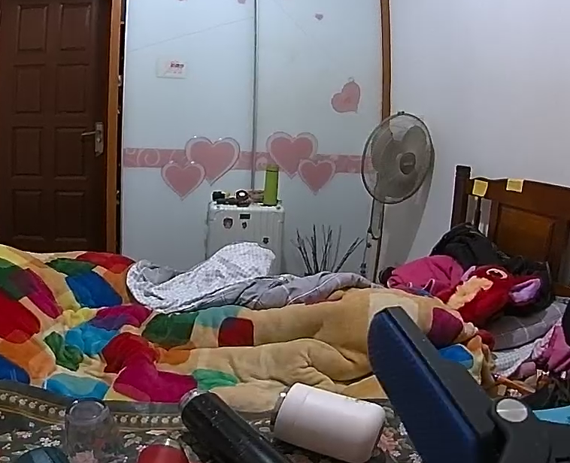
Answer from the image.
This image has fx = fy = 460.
Input: closer to camera: pixel <370, 143> or the long black flask at pixel <242, 448>? Answer in a sentence.
Output: Weighing pixel <370, 143> against the long black flask at pixel <242, 448> for camera distance, the nearer is the long black flask at pixel <242, 448>.
Input: For the colourful patchwork quilt at pixel <99, 320> and the white tumbler at pixel <328, 423>, whose distance to the camera is larger? Answer in a sentence.
Output: Comparing the colourful patchwork quilt at pixel <99, 320> with the white tumbler at pixel <328, 423>, the object at greater depth is the colourful patchwork quilt.
Input: Tell me the distance from the viewpoint to the standing fan at pixel <396, 155>. I need it in centimetres. Answer in a sentence.
Output: The depth of the standing fan at pixel <396, 155> is 207 cm.
Input: Quick one: depth of pixel <277, 213> in centimetres? Answer in a sentence.
Output: Along the camera's viewing axis, pixel <277, 213> is 215 cm out.
